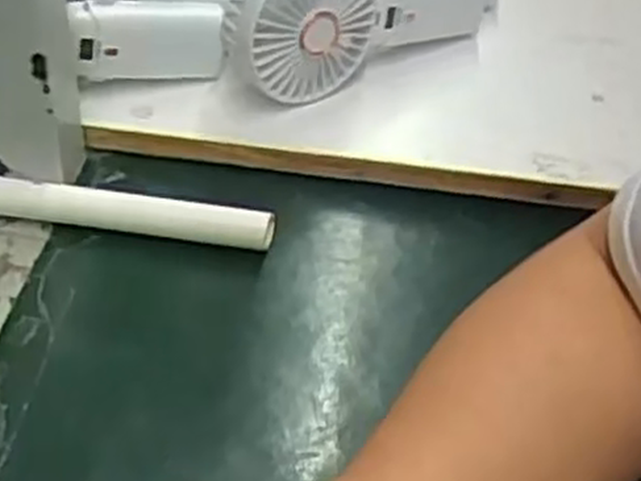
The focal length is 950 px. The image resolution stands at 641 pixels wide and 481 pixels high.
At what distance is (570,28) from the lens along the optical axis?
64.9cm

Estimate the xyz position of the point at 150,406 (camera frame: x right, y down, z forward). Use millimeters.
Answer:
(-77, 75, 435)

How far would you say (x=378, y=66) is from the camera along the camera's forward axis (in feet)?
1.938

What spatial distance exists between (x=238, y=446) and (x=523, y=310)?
5.44 inches

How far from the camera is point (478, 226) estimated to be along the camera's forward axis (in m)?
0.533

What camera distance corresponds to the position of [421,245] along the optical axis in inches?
20.54

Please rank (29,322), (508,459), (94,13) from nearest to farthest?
(508,459)
(29,322)
(94,13)

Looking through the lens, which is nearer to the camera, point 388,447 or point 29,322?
point 388,447

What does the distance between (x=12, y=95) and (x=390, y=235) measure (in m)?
0.210

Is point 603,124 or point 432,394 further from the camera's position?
point 603,124

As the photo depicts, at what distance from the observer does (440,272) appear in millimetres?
502

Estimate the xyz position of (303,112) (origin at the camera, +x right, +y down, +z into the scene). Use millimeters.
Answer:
(-10, -74, 554)

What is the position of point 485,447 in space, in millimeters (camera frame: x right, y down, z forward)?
(61, 77, 357)

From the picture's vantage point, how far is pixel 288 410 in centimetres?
44.3

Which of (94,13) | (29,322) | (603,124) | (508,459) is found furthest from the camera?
(603,124)

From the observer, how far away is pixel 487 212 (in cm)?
53.7

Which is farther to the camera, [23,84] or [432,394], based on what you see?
[23,84]

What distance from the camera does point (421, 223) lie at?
0.533 meters

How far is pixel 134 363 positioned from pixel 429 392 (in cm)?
14.6

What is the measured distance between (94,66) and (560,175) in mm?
269

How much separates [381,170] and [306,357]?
125mm

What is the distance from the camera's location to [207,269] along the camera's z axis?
49.1 cm

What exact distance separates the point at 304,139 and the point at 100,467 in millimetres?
217
